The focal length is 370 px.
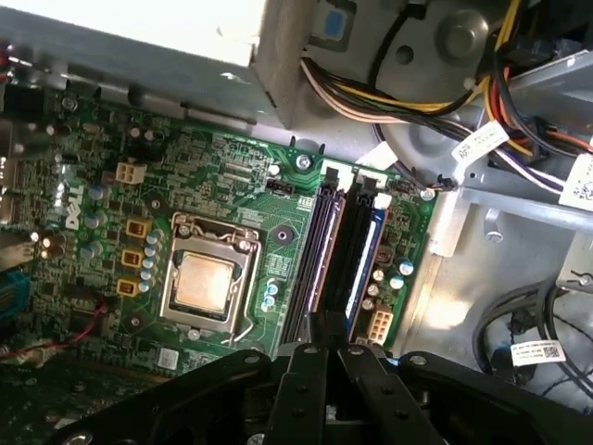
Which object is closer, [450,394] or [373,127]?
[450,394]

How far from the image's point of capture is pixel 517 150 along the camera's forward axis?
0.613ft

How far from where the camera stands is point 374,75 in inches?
7.94

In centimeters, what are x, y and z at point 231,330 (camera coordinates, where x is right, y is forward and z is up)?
(-4.0, 22.0, -6.3)

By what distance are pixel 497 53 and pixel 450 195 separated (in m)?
0.087

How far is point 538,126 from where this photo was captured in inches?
7.36

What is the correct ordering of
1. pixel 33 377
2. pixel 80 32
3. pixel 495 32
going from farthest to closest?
pixel 33 377
pixel 495 32
pixel 80 32

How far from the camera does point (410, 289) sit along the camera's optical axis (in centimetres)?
22.9

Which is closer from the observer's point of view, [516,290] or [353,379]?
[353,379]

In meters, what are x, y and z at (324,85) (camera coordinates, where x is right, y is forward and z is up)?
(0.014, 0.186, 0.071)

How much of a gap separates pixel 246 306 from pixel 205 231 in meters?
0.051

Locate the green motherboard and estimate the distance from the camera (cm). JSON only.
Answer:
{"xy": [233, 185], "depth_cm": 20.8}

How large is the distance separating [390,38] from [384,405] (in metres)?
0.187

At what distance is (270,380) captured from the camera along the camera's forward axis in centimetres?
10.8

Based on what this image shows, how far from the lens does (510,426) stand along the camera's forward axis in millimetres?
83

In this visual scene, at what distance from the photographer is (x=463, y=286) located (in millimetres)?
235

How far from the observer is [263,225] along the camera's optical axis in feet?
0.694

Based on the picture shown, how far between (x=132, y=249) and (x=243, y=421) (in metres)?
0.138
